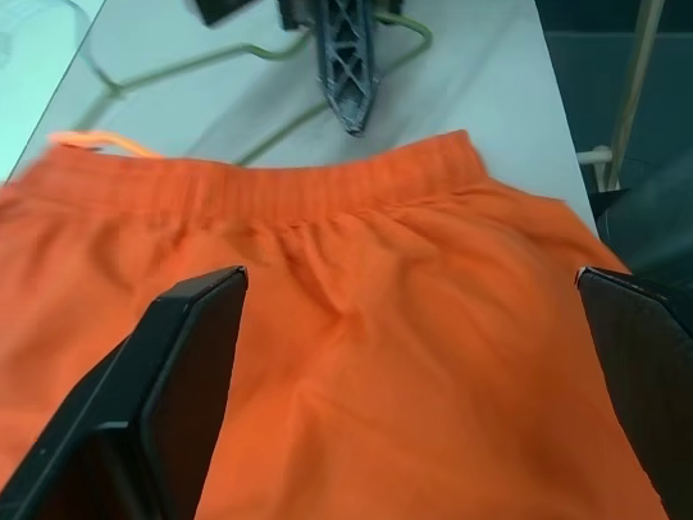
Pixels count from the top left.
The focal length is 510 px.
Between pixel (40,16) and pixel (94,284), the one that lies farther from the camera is pixel (40,16).
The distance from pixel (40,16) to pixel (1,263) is 35.0 cm.
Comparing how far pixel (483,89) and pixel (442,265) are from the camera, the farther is pixel (483,89).
